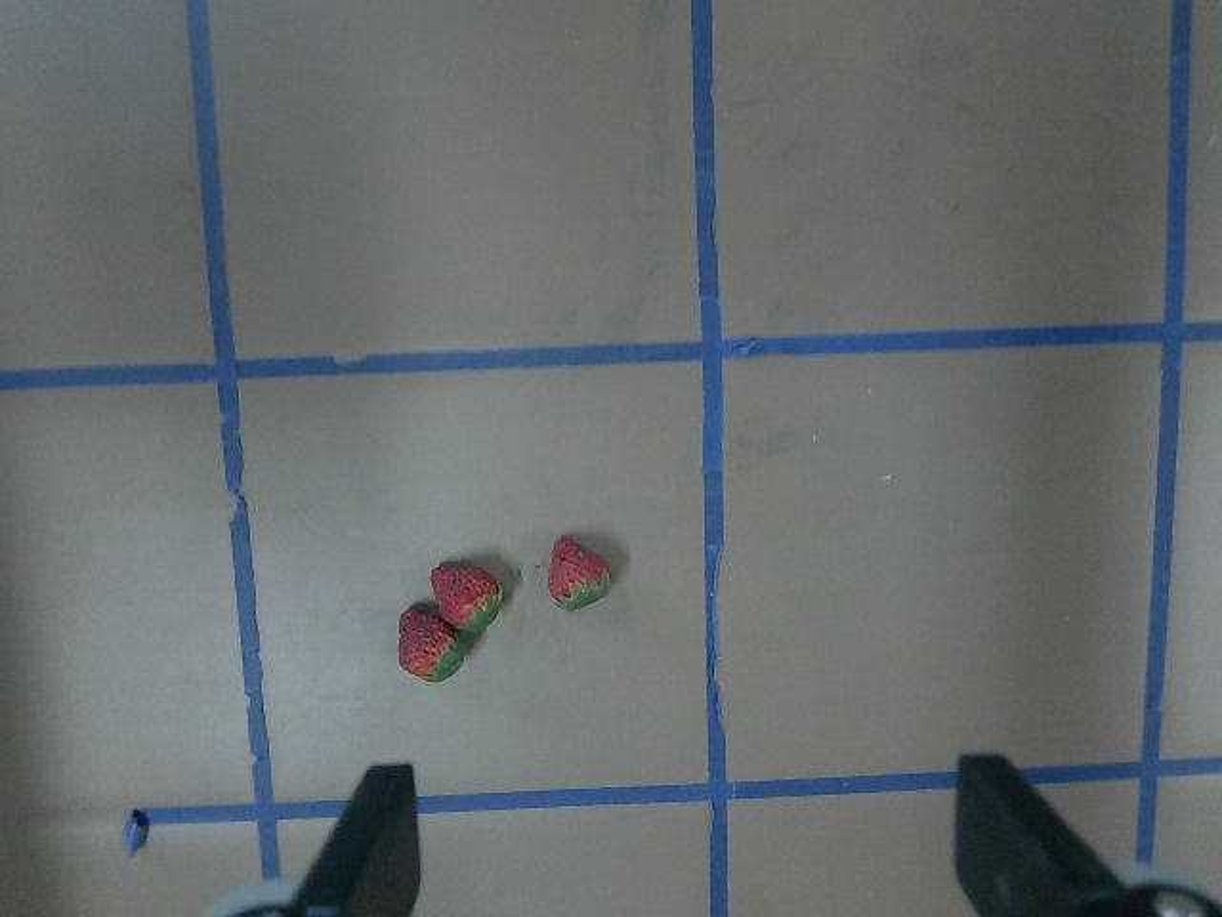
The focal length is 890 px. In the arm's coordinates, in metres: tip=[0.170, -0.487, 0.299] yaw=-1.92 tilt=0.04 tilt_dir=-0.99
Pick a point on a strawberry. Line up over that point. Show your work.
Strawberry: at (579, 574)
Where the gripper would land: (628, 533)
Offset right in the picture ≈ -0.025 m
Offset up in the picture ≈ -0.014 m
Picture right, in the arm's axes = (cos(yaw), sin(yaw)) = (cos(-1.92), sin(-1.92)) = (-0.342, -0.940)
Picture up, in the arm's axes = (-sin(yaw), cos(yaw)) = (0.940, -0.342)
Move = offset right × picture right + offset up × picture up = -0.025 × (-0.342, -0.940) + (-0.014) × (0.940, -0.342) = (-0.005, 0.028) m
Goal = tip + move = (0.170, -0.487) + (-0.005, 0.028) = (0.165, -0.459) m
Distance to move = √((-0.005)² + 0.028²) = 0.028 m
Lined up before moving (within 0.02 m)? 0.028 ≥ 0.02, so no
